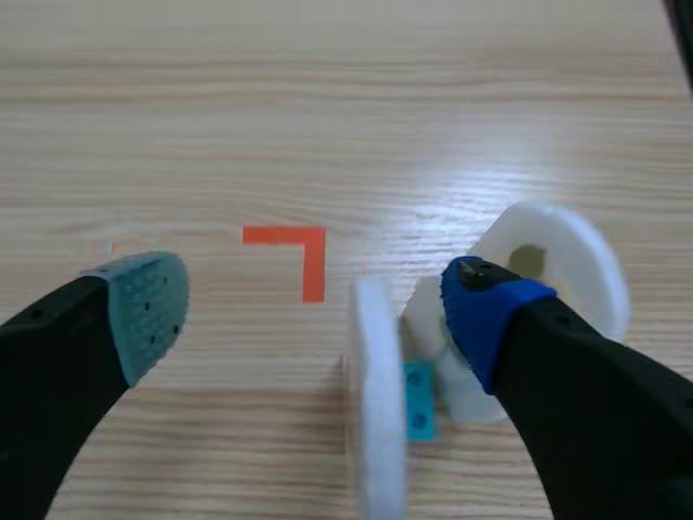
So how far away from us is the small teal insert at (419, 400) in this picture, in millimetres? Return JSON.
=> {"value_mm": 187}
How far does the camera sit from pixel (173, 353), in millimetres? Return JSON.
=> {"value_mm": 210}
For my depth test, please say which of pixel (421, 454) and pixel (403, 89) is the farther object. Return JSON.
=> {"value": "pixel (403, 89)"}
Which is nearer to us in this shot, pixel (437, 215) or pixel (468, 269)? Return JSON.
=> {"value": "pixel (468, 269)"}
